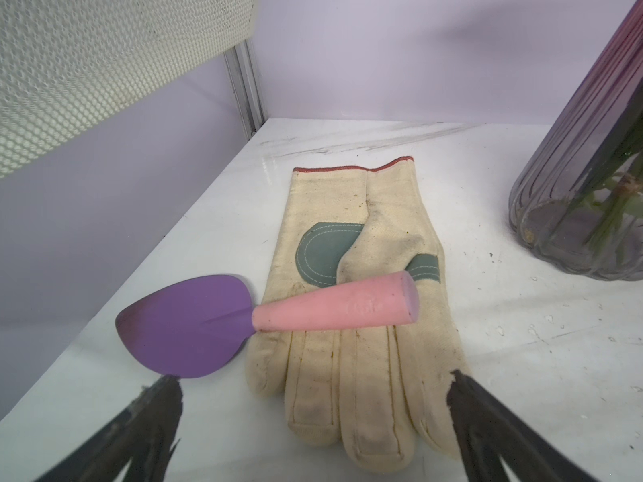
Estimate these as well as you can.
Prompt: Going 20 cm along the direction the fingers point: short of the cream work glove seen at <357, 258> still?
Response: no

Prompt: From the tips of the fingers, how far is it to the pink handle seen at <334, 305> (cm)?
Response: 6.0

Prompt: If the jaws kept going straight ahead, would they pass within 2 cm of the cream work glove seen at <357, 258>?
Response: no

